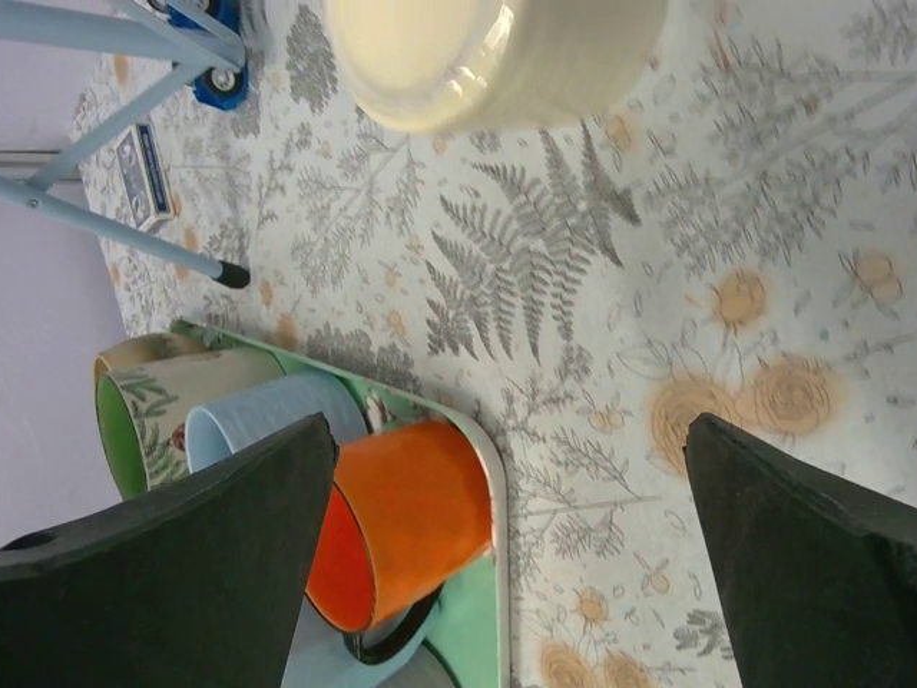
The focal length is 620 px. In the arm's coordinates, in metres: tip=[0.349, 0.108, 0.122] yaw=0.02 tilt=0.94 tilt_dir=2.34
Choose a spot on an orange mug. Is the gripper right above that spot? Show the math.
Orange mug: pixel (406, 531)
Going straight down, the gripper lands at: (726, 343)
Error right in the image ≈ -0.114 m
Error up in the image ≈ -0.094 m
Image right, in the arm's axes = (cos(yaw), sin(yaw)) = (cos(0.02), sin(0.02)) = (1.000, 0.020)
Image up, in the arm's axes = (-sin(yaw), cos(yaw)) = (-0.020, 1.000)
Move = error right × image right + error up × image up = -0.114 × (1.000, 0.020) + (-0.094) × (-0.020, 1.000) = (-0.112, -0.096) m
Target = tip + move = (0.349, 0.108) + (-0.112, -0.096) = (0.237, 0.012) m
Distance to move = √((-0.112)² + (-0.096)²) = 0.148 m
Lined up (within 0.02 m)? 0.148 ≥ 0.02, so no
